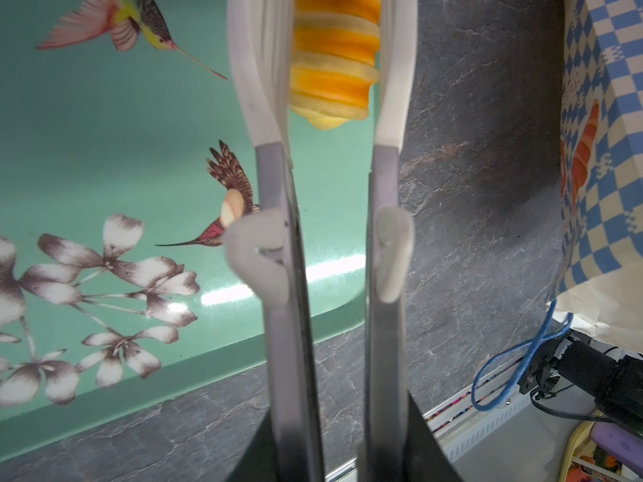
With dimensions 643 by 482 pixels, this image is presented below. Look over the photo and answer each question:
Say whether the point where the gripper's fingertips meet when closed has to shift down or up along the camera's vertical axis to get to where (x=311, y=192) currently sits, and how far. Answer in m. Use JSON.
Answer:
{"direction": "up", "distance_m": 0.082}

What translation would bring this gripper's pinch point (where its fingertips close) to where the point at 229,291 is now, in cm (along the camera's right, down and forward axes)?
(-6.6, -1.8, 9.4)

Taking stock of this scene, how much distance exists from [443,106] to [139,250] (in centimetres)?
23.6

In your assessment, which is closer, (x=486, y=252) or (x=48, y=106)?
(x=48, y=106)

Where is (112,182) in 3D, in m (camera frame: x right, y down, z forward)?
(-0.108, -0.028, 0.147)

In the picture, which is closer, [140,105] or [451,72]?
[140,105]

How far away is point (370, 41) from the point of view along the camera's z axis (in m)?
0.135

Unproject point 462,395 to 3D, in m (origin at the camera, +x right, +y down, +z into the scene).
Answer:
(0.195, 0.198, 0.362)

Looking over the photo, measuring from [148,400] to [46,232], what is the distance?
10.6 centimetres

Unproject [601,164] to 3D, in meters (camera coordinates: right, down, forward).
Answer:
(0.190, -0.048, 0.172)

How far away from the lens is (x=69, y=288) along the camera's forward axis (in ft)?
0.505

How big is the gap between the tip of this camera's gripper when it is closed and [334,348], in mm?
156

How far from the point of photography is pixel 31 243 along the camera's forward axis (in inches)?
5.61

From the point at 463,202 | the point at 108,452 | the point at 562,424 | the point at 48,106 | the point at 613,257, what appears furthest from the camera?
the point at 562,424

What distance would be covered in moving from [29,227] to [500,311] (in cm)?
43.0

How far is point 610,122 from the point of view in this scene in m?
0.165

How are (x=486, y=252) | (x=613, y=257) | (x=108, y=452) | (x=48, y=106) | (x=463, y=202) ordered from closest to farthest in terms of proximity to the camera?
1. (x=48, y=106)
2. (x=613, y=257)
3. (x=108, y=452)
4. (x=463, y=202)
5. (x=486, y=252)

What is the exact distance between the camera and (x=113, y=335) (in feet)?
0.557

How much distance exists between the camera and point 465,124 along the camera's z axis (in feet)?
0.754

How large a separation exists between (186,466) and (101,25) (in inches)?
10.77

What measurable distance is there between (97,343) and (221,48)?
17.2cm

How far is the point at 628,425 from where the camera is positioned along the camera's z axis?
33.5 centimetres

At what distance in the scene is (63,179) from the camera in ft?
0.458

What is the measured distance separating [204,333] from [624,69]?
321 millimetres

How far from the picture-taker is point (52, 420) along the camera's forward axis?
166 millimetres

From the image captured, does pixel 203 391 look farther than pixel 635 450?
No

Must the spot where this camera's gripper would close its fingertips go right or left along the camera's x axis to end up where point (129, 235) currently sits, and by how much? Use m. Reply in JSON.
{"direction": "left", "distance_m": 0.110}
